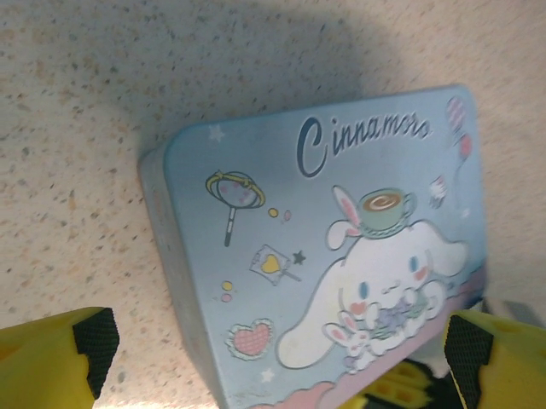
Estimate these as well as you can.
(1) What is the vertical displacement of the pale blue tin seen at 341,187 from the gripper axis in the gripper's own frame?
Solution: 1.6 cm up
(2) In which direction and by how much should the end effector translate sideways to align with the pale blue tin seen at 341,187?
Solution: 2.6 cm right
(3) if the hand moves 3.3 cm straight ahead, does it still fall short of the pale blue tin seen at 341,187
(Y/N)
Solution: Y
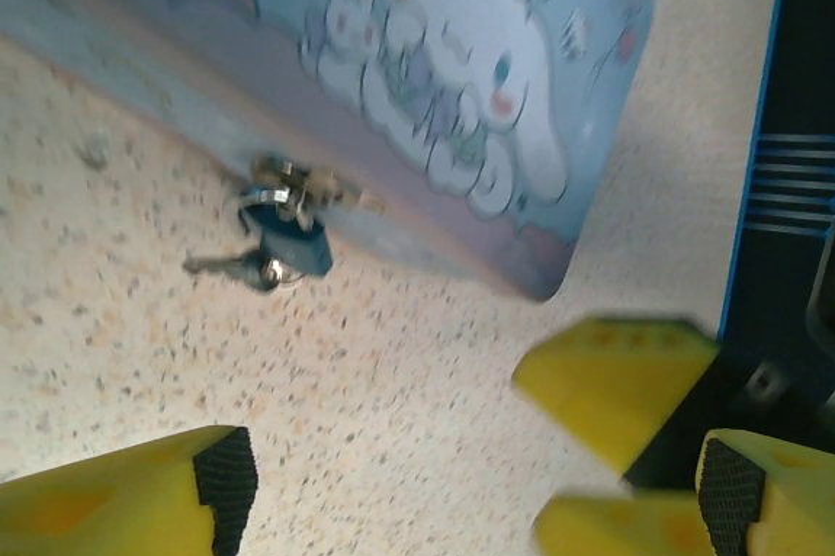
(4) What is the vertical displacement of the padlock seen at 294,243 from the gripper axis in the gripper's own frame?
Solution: 0.3 cm up
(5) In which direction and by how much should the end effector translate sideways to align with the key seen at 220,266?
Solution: 7.7 cm left
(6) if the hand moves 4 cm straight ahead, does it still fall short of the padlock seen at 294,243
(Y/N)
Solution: Y
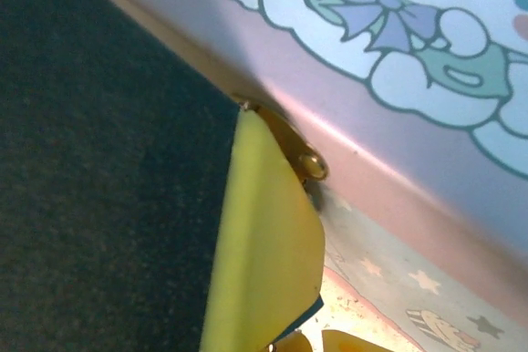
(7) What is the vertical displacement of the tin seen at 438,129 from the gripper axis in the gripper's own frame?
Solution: 5.8 cm up
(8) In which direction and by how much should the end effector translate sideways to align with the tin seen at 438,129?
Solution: 2.4 cm right
